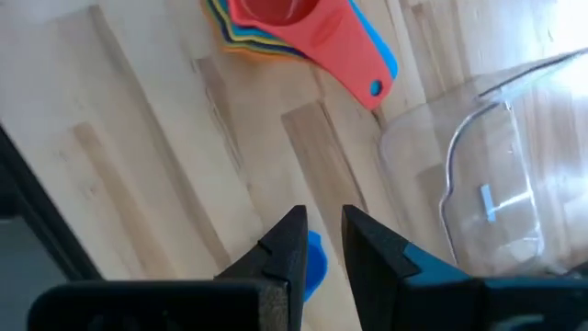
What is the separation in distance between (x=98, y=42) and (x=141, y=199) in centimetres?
11.8

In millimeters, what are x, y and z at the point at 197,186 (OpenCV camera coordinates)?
(-84, 16, 243)

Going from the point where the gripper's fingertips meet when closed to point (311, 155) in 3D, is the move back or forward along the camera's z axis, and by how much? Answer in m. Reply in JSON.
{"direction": "forward", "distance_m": 0.151}

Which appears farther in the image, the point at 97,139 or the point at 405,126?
the point at 405,126

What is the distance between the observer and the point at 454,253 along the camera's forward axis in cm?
31.5

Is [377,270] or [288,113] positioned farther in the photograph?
[288,113]

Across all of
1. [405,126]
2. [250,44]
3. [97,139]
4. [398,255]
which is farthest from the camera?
[405,126]

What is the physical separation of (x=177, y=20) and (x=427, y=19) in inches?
8.26

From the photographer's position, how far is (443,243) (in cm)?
31.0

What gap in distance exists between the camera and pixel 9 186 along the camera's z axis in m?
0.21

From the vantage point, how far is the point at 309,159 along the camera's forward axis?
260 millimetres

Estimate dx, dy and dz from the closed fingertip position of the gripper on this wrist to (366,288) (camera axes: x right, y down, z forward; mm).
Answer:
(8, 14, -29)

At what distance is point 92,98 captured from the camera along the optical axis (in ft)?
0.70

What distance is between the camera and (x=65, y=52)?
206 mm

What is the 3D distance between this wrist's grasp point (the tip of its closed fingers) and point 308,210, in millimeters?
161

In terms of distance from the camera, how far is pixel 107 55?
21.2cm

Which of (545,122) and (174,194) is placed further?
(545,122)

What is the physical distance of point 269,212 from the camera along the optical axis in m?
0.26

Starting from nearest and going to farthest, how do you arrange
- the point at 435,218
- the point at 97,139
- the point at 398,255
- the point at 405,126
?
1. the point at 398,255
2. the point at 97,139
3. the point at 405,126
4. the point at 435,218

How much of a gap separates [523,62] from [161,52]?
333 mm

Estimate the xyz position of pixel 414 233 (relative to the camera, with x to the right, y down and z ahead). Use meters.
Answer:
(0.117, 0.067, 0.299)

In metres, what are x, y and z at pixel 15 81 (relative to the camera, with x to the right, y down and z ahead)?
(-0.196, -0.059, 0.202)

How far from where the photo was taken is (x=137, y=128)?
8.85 inches

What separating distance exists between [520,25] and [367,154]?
0.20m

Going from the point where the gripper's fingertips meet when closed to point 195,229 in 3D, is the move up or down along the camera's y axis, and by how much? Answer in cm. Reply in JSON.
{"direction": "down", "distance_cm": 3.4}

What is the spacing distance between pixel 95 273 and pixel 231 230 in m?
0.11

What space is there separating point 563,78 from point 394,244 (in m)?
0.36
